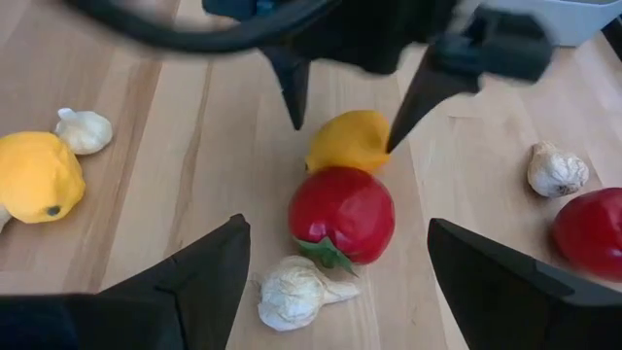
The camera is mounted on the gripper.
Q1. Judged from the camera's view, is the sentence 'the small garlic bulb @ [83, 127] is not on the gripper's left' false or true?
A1. False.

Q2. If a laser dot intended for the small garlic bulb @ [83, 127] fell on the tomato @ [588, 220], would the dot be off to the right or left of where it should be?
A2. Right.

Q3. Should a stitched panorama frame go on the right or left edge to reveal more space on the side of the gripper opposite the tomato @ [588, 220]?
A3. Left.

